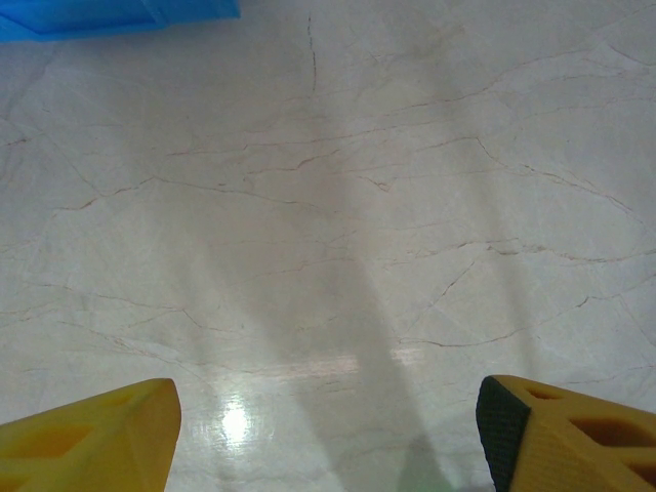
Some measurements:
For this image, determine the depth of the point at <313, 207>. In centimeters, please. About 25.4 centimeters.
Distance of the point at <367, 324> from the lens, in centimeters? About 26.4 centimeters.
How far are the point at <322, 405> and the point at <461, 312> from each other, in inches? About 4.4 inches.
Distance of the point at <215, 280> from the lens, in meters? About 0.259 meters.
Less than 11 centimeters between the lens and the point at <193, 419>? No.
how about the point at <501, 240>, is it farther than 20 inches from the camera No.
